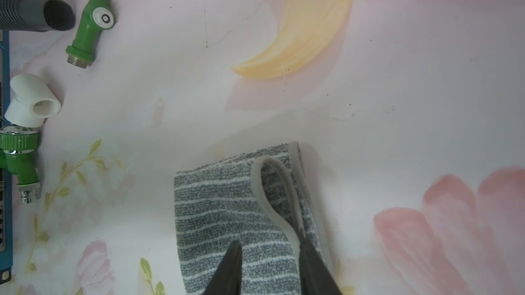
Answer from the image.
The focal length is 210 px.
Question: From the hand camera, give the green tap located at (97, 20)'s vertical offset from the gripper centerline.
Answer: Just 95 millimeters up.

Question: Would moving the gripper 460 millimeters in its pointing direction leave it still before the green tap located at (97, 20)? True or false?
Answer: false

Question: I need to center on the green tap located at (97, 20). Shift left or right?
Answer: Left, that's it.

